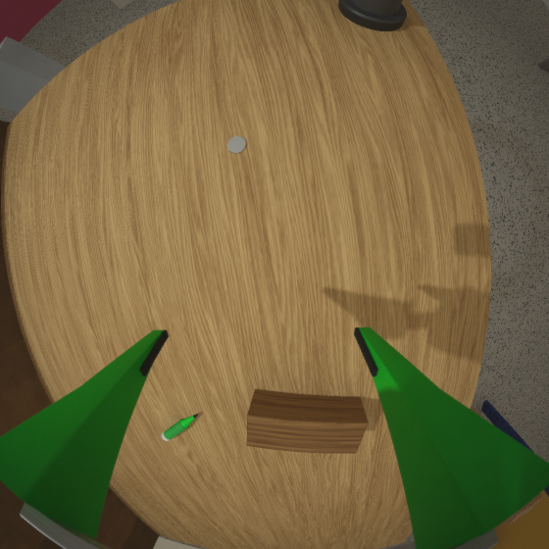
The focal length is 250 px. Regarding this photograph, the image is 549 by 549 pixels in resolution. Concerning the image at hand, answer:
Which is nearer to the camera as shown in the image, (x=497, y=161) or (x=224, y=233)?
(x=224, y=233)

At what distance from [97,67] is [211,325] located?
1.456ft

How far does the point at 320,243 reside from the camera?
0.770ft

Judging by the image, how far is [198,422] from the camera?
0.29m

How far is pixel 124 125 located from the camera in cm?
23.2

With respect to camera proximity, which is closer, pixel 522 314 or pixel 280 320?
pixel 280 320

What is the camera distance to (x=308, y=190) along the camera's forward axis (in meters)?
0.23

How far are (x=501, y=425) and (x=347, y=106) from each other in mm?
2050

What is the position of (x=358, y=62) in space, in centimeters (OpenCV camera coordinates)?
(9.5, -23.9, 19.3)

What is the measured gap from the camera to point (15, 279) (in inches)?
11.91

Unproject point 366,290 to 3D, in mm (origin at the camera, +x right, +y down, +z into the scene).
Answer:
(93, 16, 238)

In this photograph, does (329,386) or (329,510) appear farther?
(329,510)

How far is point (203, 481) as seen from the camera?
32.4 centimetres

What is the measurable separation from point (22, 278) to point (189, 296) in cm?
40.1

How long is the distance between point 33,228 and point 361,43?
56.1 centimetres

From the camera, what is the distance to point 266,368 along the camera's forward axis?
264mm

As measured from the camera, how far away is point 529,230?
0.98 metres
